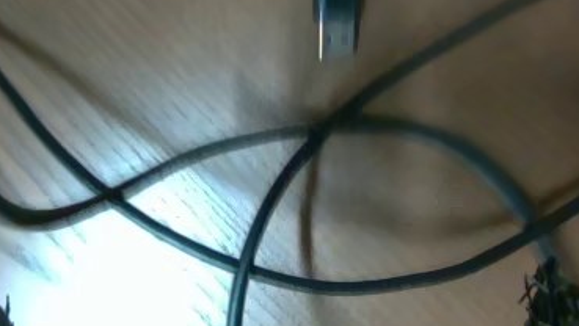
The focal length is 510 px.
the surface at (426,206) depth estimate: 18.4cm.
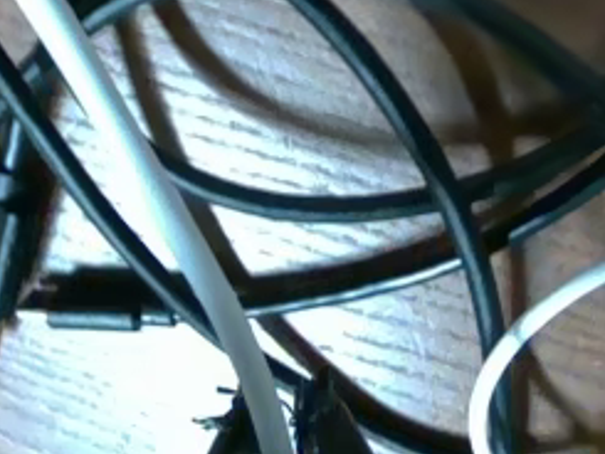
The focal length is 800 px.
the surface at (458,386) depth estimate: 15.7cm.
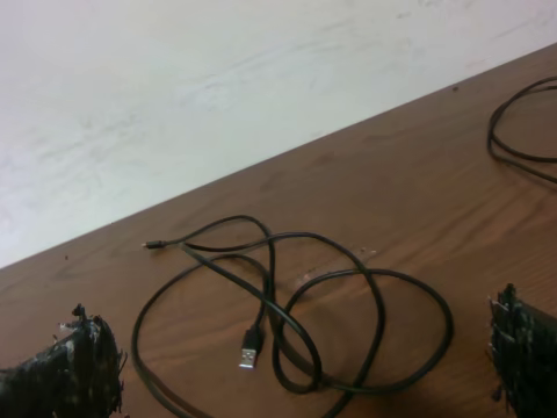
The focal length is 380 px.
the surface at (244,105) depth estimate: 57.7cm.
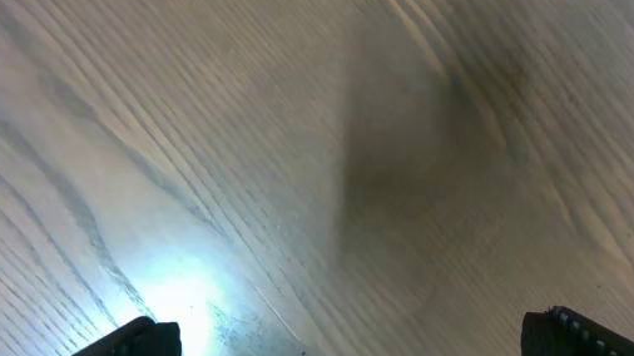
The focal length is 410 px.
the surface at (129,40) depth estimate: 27.2cm.
